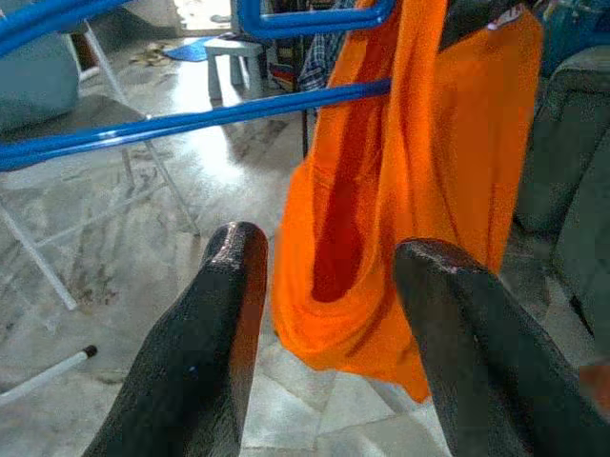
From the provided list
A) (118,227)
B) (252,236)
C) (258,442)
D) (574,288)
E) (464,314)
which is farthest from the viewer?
(118,227)

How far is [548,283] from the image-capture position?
1077 millimetres

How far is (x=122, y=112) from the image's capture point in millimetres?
1027

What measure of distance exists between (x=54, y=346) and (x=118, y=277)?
234mm

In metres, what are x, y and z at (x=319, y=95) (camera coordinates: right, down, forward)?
(0.006, -0.069, 0.202)

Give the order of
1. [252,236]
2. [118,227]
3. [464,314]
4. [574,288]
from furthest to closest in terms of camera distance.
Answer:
[118,227] > [574,288] > [252,236] > [464,314]

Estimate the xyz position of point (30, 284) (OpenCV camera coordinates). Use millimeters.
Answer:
(-797, 163, 1102)

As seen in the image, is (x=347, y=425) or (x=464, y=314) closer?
(x=464, y=314)

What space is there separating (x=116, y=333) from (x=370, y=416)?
0.653 metres

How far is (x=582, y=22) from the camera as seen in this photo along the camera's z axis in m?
0.971

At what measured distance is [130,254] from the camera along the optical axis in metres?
1.183

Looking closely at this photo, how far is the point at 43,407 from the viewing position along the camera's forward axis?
85.2cm

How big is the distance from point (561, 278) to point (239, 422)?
1.220 meters

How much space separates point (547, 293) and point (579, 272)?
117mm

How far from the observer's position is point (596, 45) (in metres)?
0.970

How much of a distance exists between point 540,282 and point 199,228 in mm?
1045

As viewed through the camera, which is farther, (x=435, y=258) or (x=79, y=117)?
(x=79, y=117)

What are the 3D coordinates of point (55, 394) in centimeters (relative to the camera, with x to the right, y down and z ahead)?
(-57.2, 37.9, 87.0)

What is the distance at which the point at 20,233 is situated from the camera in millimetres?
948

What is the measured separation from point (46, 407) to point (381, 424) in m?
0.737

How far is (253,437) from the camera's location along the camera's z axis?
0.802m

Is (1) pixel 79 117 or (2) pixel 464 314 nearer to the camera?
(2) pixel 464 314

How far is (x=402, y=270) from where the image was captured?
9.7 centimetres
